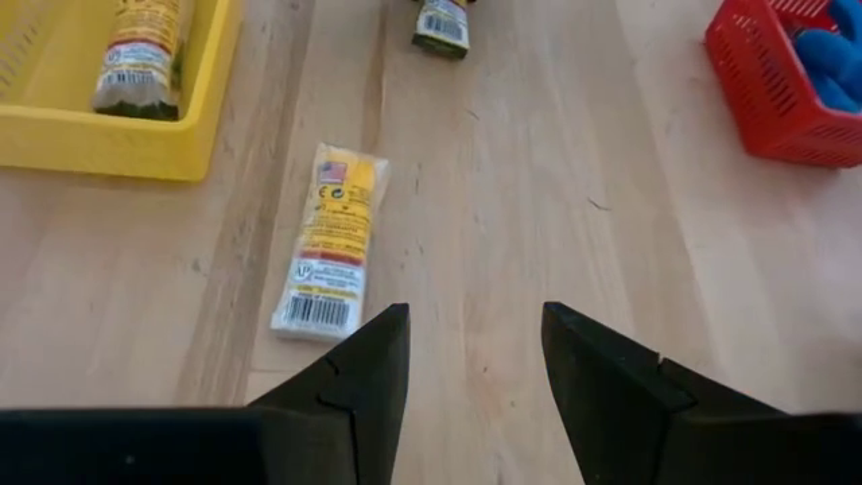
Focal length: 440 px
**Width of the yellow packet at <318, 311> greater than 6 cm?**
no

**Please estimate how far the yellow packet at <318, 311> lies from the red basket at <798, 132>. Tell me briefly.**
Around 31.9 cm.

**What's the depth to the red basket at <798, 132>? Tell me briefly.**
I'd estimate 28.1 cm.

